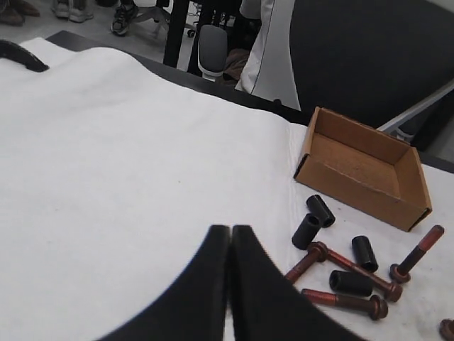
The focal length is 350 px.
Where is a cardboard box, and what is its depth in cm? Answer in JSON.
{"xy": [366, 168], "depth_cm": 50.2}
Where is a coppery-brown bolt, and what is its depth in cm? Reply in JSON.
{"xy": [317, 251], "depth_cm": 32.7}
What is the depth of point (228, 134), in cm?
46.8
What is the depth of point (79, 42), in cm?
55.9
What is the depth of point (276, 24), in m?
0.666
